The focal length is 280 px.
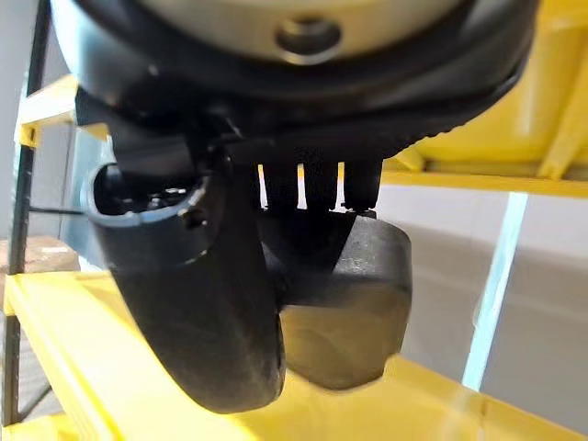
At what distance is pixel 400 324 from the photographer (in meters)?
0.10

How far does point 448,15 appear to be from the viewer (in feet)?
0.14

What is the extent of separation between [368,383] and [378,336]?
33 millimetres

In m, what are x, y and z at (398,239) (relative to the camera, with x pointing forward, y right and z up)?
(0.117, 0.045, -0.004)

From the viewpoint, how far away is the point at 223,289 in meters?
0.07

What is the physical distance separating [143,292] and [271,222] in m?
0.07

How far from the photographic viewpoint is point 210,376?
84mm

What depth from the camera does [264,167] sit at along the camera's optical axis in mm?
129

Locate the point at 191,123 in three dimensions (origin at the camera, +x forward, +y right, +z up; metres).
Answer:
(0.060, -0.022, 0.023)

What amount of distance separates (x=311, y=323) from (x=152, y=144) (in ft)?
0.25

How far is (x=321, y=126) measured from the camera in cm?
6.0

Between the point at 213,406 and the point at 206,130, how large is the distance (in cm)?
8.8

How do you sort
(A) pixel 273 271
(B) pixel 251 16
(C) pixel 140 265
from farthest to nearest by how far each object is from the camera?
(A) pixel 273 271, (C) pixel 140 265, (B) pixel 251 16

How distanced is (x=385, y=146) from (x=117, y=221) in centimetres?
6.7

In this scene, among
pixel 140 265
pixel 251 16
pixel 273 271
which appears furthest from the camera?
pixel 273 271

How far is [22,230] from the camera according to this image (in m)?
0.67

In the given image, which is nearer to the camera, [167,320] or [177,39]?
[177,39]

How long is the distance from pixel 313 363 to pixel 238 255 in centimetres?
6.5

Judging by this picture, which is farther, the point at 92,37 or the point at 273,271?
the point at 273,271

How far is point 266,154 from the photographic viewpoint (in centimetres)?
6.8

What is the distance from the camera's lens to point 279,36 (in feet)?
0.15

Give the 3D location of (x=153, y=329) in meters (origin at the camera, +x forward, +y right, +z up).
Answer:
(0.075, -0.037, -0.027)
